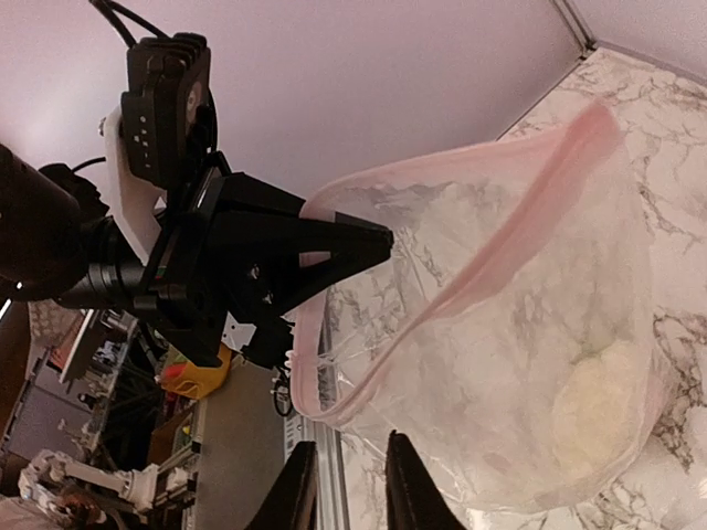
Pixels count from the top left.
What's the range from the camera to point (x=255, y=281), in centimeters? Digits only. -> 17.2
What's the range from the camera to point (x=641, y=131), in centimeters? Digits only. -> 36.3
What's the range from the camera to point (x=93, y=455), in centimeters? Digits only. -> 221.9
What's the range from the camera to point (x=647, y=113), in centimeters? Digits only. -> 36.2
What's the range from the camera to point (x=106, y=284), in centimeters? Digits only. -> 17.7
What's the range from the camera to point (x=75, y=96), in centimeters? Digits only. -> 53.1
